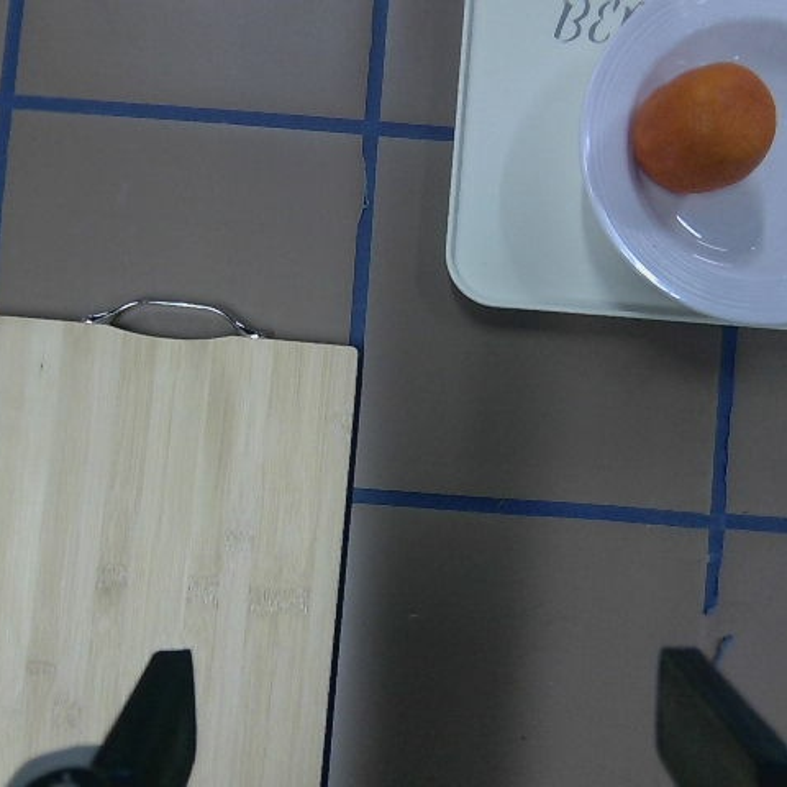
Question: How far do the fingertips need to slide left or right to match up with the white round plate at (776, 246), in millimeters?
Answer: right: 258mm

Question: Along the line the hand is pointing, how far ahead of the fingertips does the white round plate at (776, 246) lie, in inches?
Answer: 13.6in

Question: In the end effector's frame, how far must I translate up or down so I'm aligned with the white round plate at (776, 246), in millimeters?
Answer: up: 119mm

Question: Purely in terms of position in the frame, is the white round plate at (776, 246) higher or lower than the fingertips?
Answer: higher

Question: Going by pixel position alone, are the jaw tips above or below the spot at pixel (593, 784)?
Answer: above

